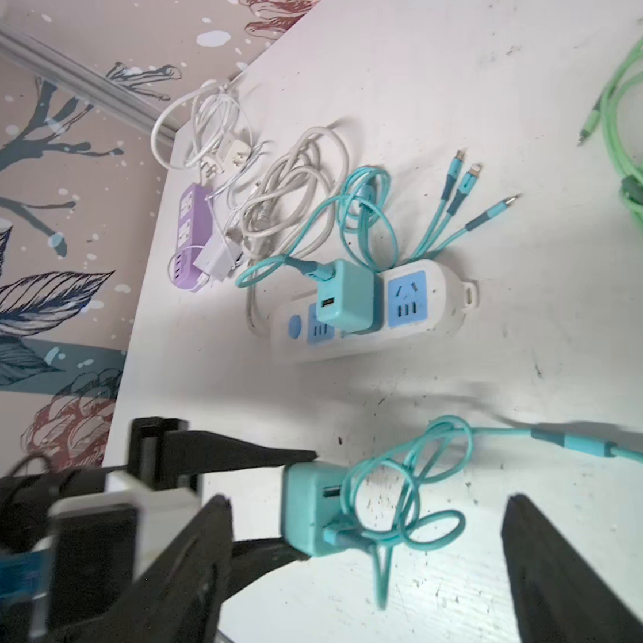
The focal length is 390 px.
Tell me if the tool tip is pointed at the white strip near [422, 310] with no more than 0.028 m of miss.
=> No
What's the left-right separation from the fingertips to the held charger near [311, 505] (m)? Roughly is fine.
=> Left 0.03 m
How far should the end effector advance along its axis to be level with the white strip near [422, 310] (m)? Roughly is fine.
=> 0.17 m
The held charger near [311, 505]: still ahead of the fingertips after they advance 0.04 m in the direction they face?
=> Yes
